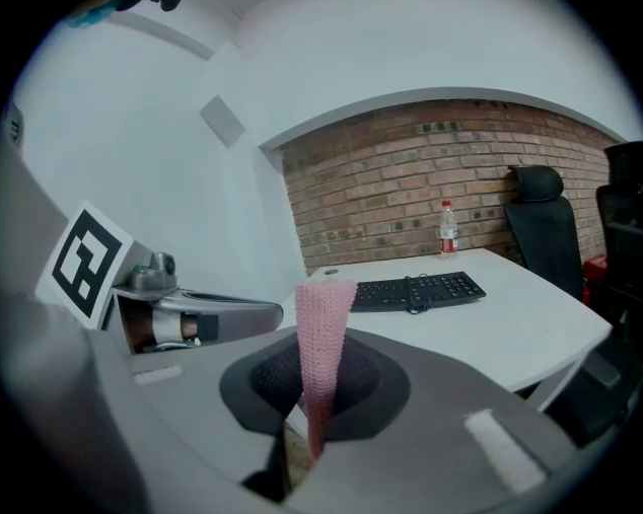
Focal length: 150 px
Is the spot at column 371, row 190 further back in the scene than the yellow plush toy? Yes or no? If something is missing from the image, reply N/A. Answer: N/A
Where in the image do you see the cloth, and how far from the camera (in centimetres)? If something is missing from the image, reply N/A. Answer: column 322, row 337, 7.2 centimeters
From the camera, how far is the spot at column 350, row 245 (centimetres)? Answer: ~73.8 centimeters
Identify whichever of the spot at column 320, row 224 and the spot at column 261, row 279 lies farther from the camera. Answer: the spot at column 320, row 224
